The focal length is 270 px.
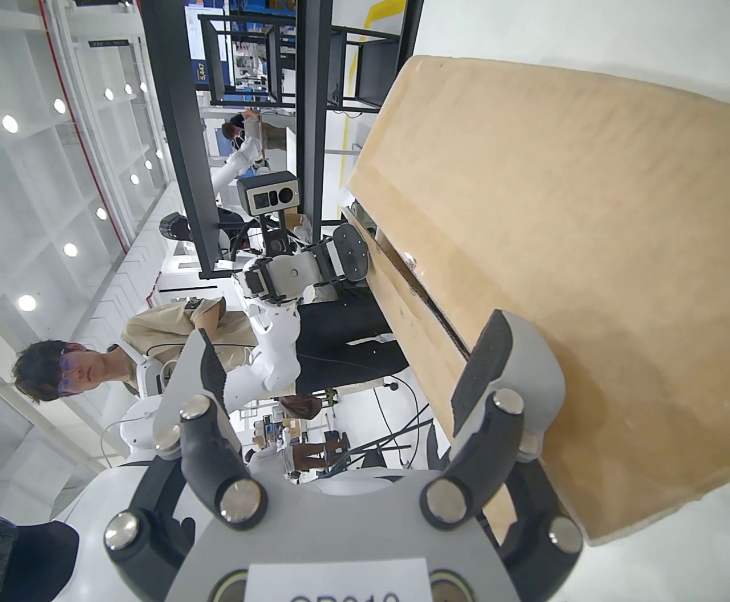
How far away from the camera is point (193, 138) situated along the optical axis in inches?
27.56

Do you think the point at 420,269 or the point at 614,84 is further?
the point at 420,269

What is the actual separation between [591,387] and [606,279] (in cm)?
4.0

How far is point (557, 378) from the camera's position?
74 millimetres

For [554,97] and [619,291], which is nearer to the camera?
[619,291]

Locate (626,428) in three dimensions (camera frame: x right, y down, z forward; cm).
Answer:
(8.5, 4.2, 8.6)

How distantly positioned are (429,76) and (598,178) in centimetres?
16.5

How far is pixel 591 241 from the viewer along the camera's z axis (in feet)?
0.29

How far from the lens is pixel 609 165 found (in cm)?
8.7

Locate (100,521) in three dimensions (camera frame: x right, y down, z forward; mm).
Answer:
(-364, 299, 337)

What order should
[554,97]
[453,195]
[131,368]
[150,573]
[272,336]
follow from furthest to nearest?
[131,368]
[272,336]
[453,195]
[554,97]
[150,573]

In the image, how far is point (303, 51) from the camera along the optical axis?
698mm

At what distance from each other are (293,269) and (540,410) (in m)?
0.27

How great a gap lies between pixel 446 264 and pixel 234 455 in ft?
0.45

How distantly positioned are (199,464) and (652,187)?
0.473ft

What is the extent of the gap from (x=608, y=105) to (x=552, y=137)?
2.2 cm

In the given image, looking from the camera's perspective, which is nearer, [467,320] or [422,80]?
[467,320]

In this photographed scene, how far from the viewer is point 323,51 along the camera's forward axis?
55.2 centimetres

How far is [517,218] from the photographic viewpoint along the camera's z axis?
0.400 ft

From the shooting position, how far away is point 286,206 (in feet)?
1.04

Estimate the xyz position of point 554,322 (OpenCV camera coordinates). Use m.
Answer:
(0.074, 0.009, 0.107)

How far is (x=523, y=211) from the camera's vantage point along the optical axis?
0.11 m

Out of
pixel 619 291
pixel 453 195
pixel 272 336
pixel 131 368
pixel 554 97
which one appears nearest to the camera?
pixel 619 291
